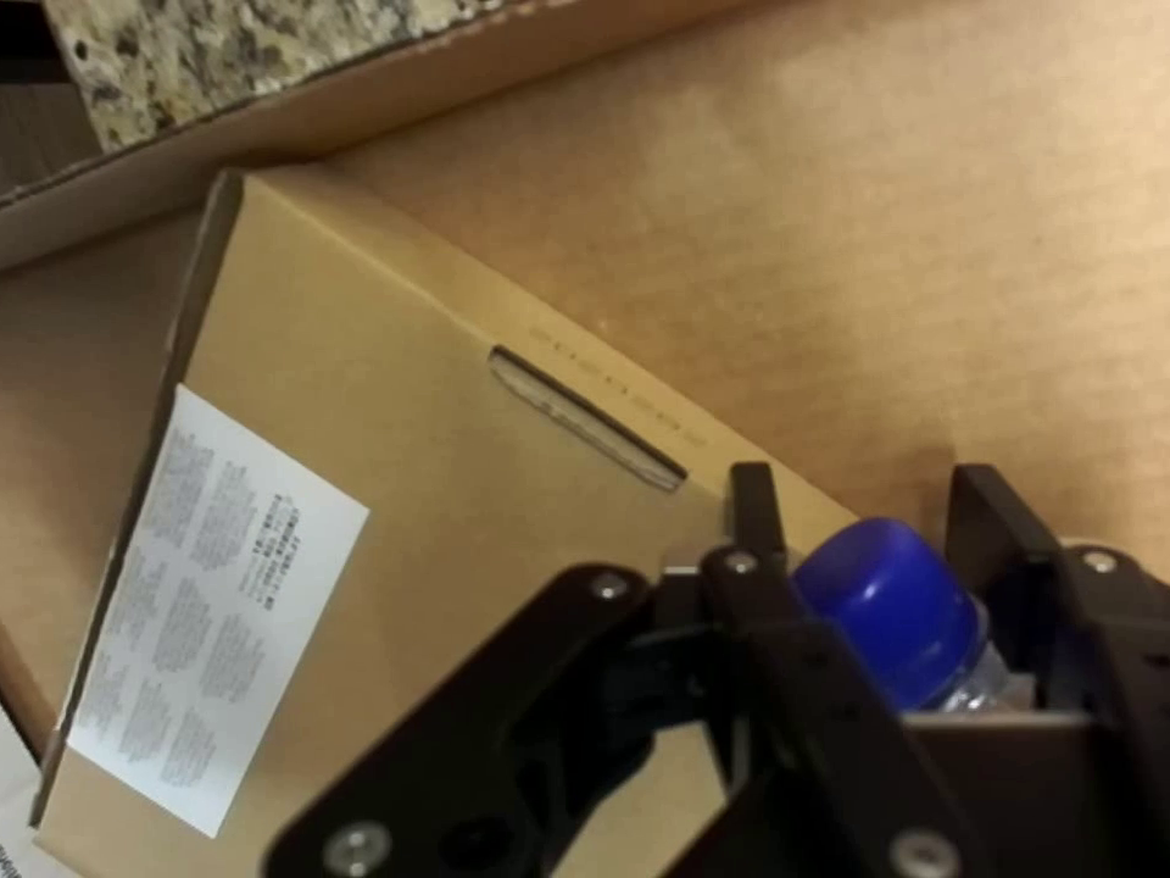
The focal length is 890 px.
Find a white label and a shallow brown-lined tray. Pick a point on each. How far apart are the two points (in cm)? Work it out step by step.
White label: pixel (216, 611), depth ~ 20.6 cm
Shallow brown-lined tray: pixel (1081, 243), depth ~ 16.4 cm
Difference in the image plane ~ 19.7 cm
Depth difference = 20.6 - 16.4 = 4.2 cm
Straight-line distance = sqrt(difference in the image plane**2 + depth difference**2) = sqrt(19.7**2 + 4.2**2) = 20.1 cm
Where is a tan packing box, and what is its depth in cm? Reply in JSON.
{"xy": [438, 585], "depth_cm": 19.0}
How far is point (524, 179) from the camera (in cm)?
18.7
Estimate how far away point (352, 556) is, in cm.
19.3
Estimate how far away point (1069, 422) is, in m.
0.176
